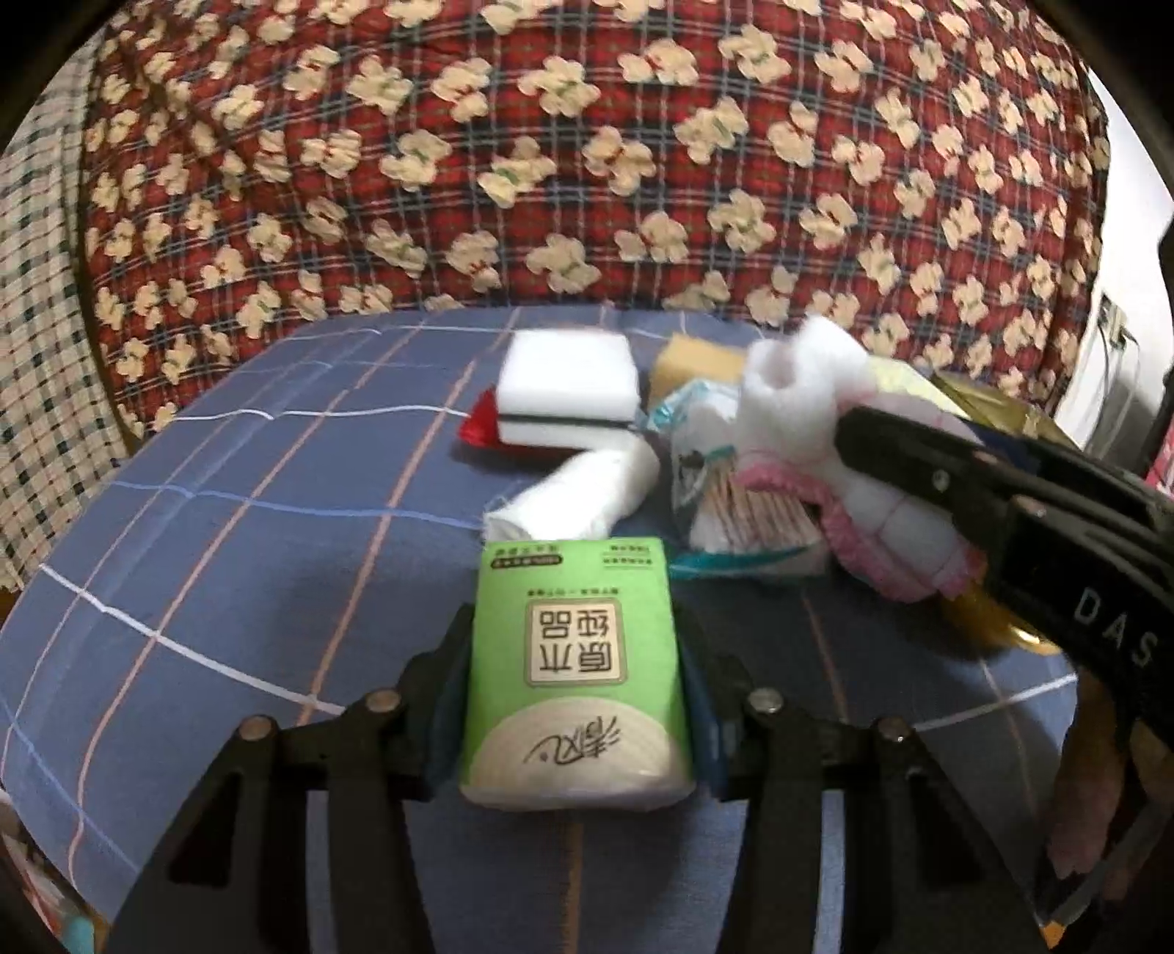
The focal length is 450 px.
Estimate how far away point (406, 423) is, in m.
0.250
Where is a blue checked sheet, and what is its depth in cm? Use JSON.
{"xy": [257, 573], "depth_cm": 15.4}
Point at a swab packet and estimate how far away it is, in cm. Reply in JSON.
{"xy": [734, 505], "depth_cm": 16.2}
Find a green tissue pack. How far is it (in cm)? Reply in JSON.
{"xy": [577, 660], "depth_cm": 9.2}
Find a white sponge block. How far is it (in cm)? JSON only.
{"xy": [565, 374], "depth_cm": 17.1}
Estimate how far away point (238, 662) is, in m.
0.121
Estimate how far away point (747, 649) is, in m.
0.143
